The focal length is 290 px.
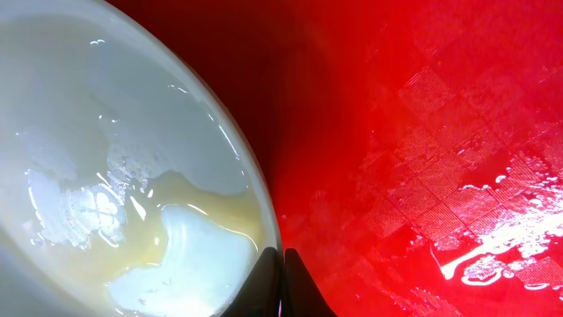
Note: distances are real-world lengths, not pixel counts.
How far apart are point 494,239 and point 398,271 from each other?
34 millimetres

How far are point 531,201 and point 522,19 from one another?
5.4cm

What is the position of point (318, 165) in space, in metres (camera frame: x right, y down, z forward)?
(0.014, 0.003, 0.103)

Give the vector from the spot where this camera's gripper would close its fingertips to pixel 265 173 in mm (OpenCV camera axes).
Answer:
(-5, -29, 14)

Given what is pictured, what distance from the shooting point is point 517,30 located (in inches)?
2.99

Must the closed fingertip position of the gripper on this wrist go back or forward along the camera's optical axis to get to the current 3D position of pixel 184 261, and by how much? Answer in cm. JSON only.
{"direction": "forward", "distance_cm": 3.9}

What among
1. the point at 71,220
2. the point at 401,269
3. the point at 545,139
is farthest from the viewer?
the point at 71,220

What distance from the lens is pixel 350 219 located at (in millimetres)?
107

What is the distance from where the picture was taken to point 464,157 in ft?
0.295

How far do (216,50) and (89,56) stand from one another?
53 mm

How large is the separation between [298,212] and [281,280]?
1.37 inches

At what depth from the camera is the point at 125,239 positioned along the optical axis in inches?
5.38

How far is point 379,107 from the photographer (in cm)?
9.1

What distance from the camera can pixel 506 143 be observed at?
0.086 m

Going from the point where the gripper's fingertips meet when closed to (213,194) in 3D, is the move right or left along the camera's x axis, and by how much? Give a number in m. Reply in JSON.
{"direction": "left", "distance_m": 0.026}

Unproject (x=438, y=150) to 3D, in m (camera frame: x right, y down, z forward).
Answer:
(0.051, -0.002, 0.091)

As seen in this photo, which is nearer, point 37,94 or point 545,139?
point 545,139

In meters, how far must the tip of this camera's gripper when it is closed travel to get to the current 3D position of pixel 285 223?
0.022

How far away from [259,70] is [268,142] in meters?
0.025

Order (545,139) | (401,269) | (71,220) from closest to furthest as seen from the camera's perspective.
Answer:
(545,139) < (401,269) < (71,220)

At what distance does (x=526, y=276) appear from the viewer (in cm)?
9.8

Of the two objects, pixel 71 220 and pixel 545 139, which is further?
pixel 71 220

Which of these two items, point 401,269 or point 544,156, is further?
point 401,269

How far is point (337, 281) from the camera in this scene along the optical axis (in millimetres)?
118

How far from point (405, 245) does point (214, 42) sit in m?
0.100

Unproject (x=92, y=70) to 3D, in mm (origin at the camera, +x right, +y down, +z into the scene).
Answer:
(-72, -34, 110)

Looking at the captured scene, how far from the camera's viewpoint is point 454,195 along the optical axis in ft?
0.311
